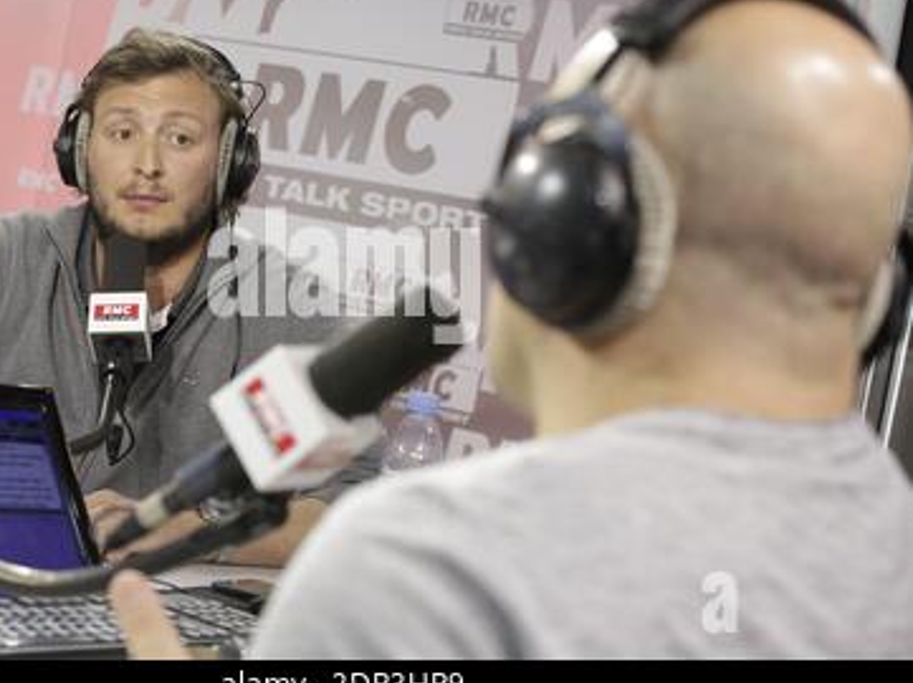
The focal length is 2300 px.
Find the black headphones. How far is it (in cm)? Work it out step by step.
Location: (228, 155)
Opposite edges: (54, 140), (256, 137)
Span in the image = sqrt((256 - 54)^2 + (140 - 137)^2) = 202 px
Physical span: about 23.0 cm
Distance = focal length * physical span / span in the image = 2300 * 23.0 / 202 = 261.9 cm
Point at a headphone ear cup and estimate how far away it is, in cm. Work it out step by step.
Location: (562, 231)
Opposite edges: (555, 142), (572, 330)
Span in the image = sqrt((572 - 555)^2 + (330 - 142)^2) = 189 px
Physical span: about 9.5 cm
Distance = focal length * physical span / span in the image = 2300 * 9.5 / 189 = 115.6 cm
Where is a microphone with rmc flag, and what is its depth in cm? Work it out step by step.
Location: (304, 411)
Opposite edges: (104, 547), (456, 307)
Span in the image = sqrt((456 - 104)^2 + (547 - 307)^2) = 426 px
Physical span: about 24.2 cm
Distance = focal length * physical span / span in the image = 2300 * 24.2 / 426 = 130.7 cm
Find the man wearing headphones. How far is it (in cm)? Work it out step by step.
Location: (193, 251)
Opposite edges: (97, 524), (168, 34)
Span in the image = sqrt((168 - 97)^2 + (524 - 34)^2) = 495 px
Physical span: about 55.8 cm
Distance = focal length * physical span / span in the image = 2300 * 55.8 / 495 = 259.3 cm
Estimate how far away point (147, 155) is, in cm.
258.8
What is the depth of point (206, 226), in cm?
264.6
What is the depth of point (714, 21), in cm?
119.2
